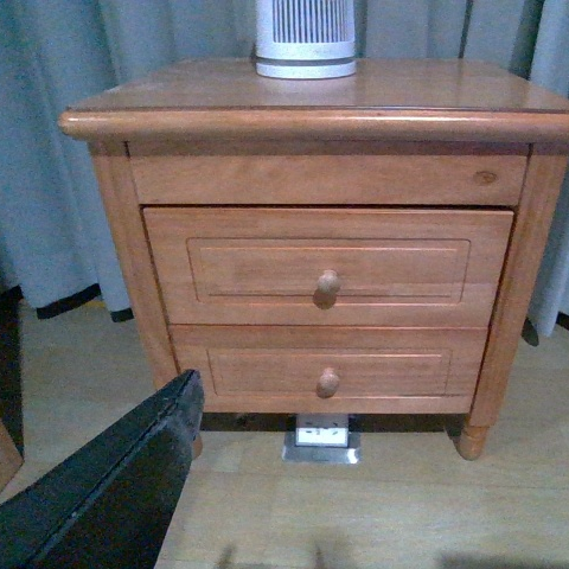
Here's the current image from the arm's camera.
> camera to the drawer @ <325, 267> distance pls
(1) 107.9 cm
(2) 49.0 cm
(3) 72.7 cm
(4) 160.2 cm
(2) 49.0 cm
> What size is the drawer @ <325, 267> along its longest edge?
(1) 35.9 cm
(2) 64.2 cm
(1) 35.9 cm
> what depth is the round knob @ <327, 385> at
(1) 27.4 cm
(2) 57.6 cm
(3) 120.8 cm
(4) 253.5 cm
(2) 57.6 cm
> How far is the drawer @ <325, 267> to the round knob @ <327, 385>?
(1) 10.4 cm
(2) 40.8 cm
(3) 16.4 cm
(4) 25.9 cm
(3) 16.4 cm
